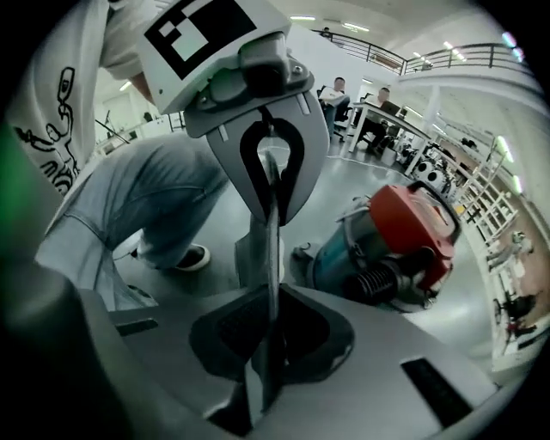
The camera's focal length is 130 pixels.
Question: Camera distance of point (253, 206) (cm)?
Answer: The range from the camera to point (253, 206) is 12.1 cm.

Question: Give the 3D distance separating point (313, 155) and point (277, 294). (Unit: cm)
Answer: Point (313, 155) and point (277, 294) sit about 11.7 cm from each other.

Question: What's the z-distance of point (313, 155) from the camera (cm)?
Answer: The distance between the lens and point (313, 155) is 9.5 cm.

